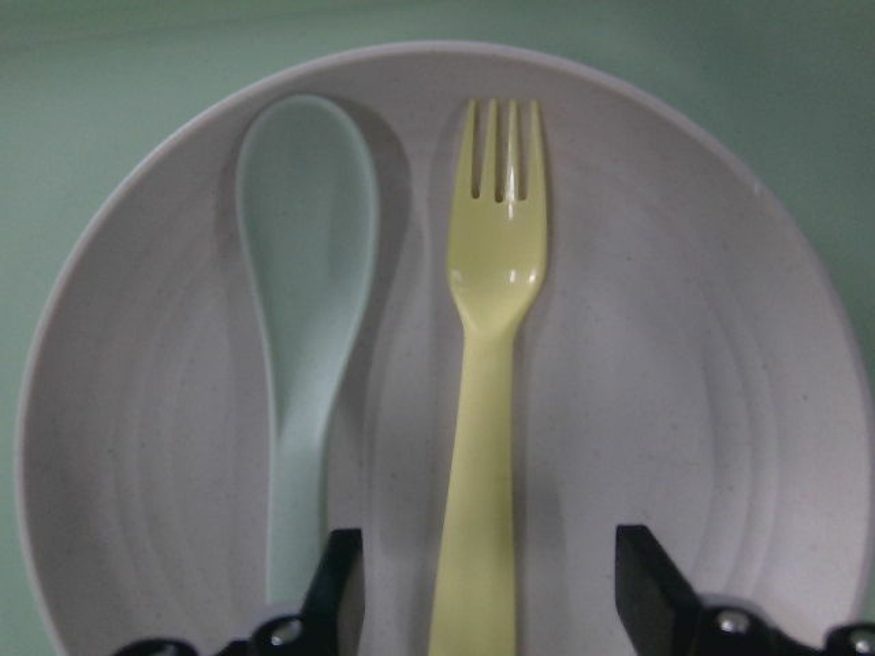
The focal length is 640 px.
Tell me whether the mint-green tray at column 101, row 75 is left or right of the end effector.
Left, that's it.
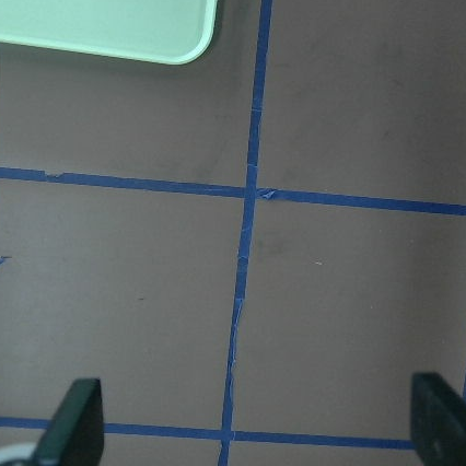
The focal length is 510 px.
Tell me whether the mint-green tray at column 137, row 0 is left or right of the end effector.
Left, that's it.
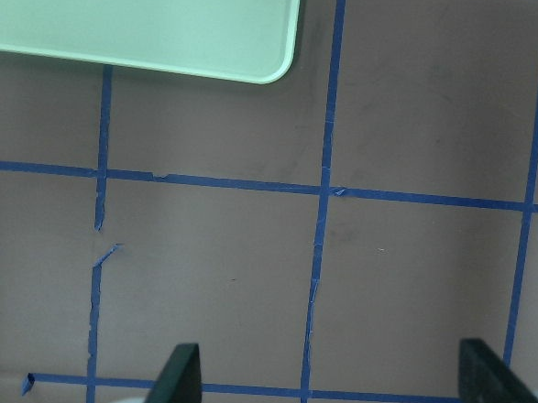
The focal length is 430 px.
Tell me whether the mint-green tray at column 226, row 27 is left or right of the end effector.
Left, that's it.
